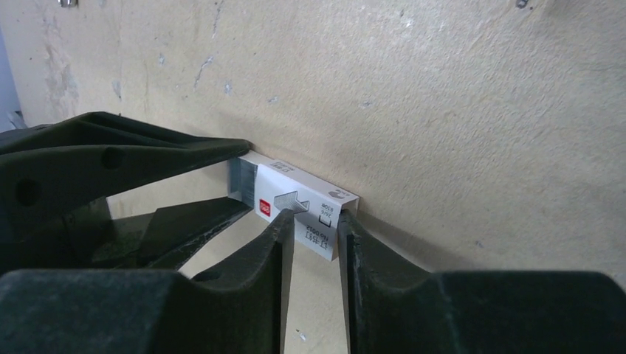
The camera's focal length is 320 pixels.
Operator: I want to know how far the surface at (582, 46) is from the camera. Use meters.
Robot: 0.089 m
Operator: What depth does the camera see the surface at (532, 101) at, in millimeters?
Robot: 100 mm
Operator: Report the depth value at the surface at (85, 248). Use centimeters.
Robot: 14.1 cm
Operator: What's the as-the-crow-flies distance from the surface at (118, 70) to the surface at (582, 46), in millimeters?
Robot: 300 mm
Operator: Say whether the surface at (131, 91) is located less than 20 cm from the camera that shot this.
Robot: No
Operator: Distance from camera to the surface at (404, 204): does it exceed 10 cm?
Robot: Yes
